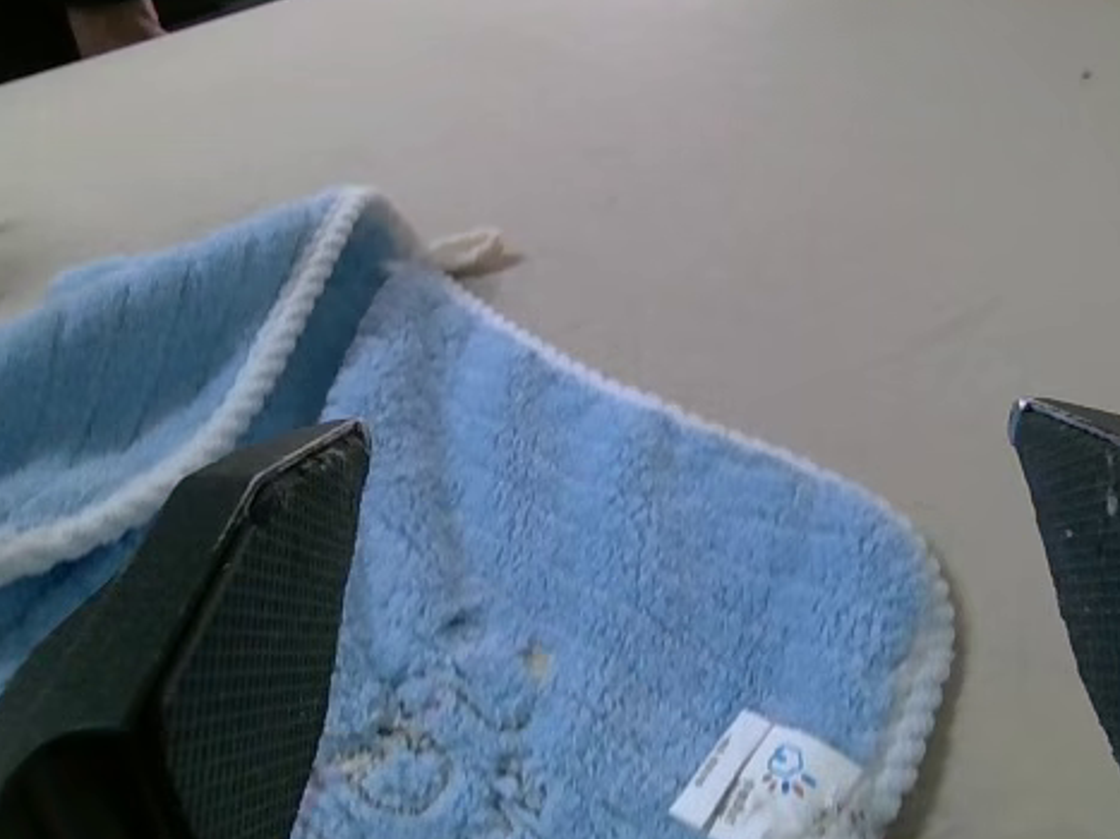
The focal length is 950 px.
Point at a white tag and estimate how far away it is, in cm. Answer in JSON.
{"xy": [766, 780], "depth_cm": 15.3}
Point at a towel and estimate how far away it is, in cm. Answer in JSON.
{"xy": [595, 576], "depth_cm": 19.7}
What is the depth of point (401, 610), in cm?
19.4
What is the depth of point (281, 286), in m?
0.260
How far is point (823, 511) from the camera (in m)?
0.201
